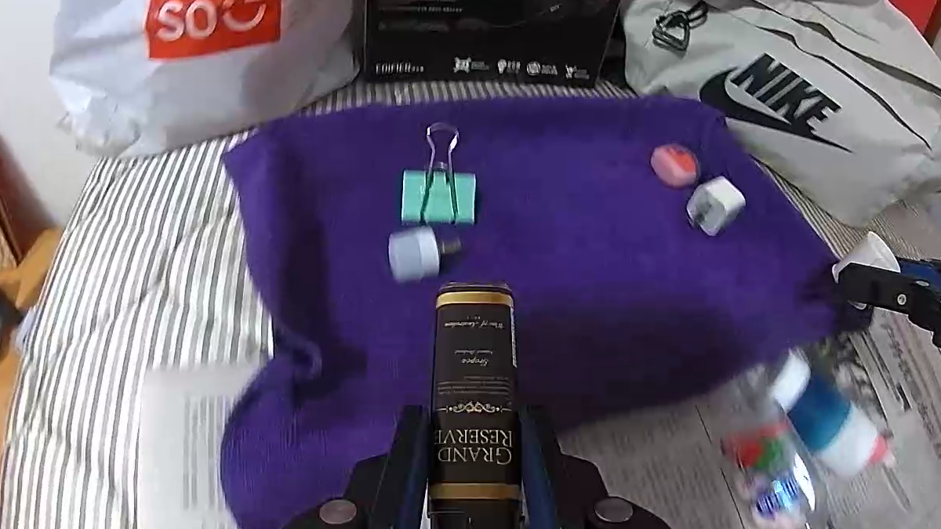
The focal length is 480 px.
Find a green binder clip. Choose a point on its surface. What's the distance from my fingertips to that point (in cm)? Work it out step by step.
Where the fingertips would meet: pixel (472, 423), depth ≈ 13.1 cm
Green binder clip: pixel (430, 201), depth ≈ 26.4 cm
Forward = object depth - fingertip depth = 26.4 - 13.1 = 13.3 cm
Right of the fingertips ≈ -2.4 cm
Down from the fingertips ≈ -8.9 cm
Total distance = √(forward² + right² + down²) = √(13.3² + (-2.4)² + (-8.9)²) = 16.2 cm
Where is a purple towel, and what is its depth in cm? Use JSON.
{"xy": [634, 309], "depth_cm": 24.8}
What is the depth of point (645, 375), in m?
0.225
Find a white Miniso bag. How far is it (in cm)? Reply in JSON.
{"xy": [207, 5], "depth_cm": 20.4}
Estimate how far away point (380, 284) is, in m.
0.239
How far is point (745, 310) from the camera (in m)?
0.258
